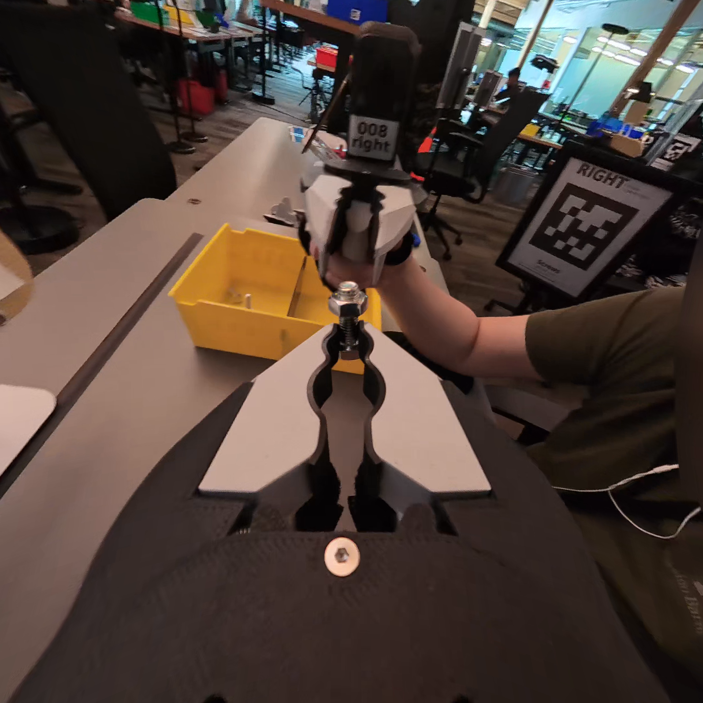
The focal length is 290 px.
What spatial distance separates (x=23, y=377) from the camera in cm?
35.9

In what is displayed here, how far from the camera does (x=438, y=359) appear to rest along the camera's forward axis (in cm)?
49.4

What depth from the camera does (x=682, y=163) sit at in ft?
8.470

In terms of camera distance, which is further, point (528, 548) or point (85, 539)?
point (85, 539)

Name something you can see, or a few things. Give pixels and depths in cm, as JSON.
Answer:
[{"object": "bench", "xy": [114, 342], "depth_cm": 42.1}, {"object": "framed sign", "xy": [586, 228], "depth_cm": 68.5}, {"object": "white label", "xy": [372, 140], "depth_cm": 24.7}]

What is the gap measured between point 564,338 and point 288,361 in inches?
16.50

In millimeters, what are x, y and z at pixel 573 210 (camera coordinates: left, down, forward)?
(-514, -327, 684)

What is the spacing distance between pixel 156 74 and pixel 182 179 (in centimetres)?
226.3

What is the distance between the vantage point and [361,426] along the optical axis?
416mm

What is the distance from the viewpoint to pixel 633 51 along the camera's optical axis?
4.640 m

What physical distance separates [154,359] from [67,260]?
286 millimetres

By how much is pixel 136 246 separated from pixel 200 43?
4.200 meters

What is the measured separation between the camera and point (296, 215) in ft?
2.781

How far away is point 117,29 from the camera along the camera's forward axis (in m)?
3.025

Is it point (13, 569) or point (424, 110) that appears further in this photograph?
point (424, 110)

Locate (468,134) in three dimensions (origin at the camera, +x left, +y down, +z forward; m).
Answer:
(-0.877, -1.634, 2.217)

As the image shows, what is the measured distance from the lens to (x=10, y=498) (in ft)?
0.920

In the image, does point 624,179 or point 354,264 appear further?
point 624,179
